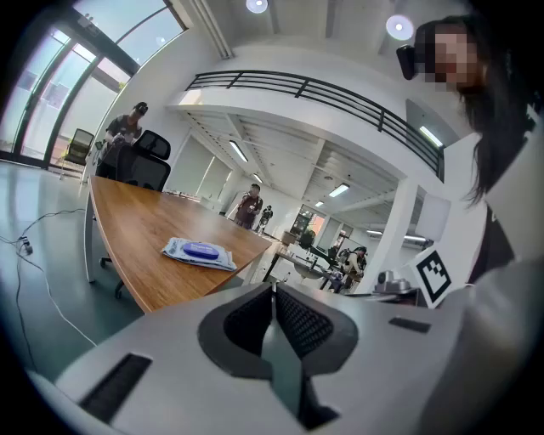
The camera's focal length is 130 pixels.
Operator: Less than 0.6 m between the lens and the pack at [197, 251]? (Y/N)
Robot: Y
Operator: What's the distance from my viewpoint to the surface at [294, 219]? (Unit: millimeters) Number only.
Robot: 4773
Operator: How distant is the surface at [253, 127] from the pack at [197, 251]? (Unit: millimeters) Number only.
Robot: 3229
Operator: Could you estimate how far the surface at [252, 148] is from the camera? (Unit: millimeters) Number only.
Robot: 3646
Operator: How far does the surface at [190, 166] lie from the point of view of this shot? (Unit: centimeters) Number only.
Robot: 414.9
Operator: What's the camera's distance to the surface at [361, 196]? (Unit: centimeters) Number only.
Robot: 341.9
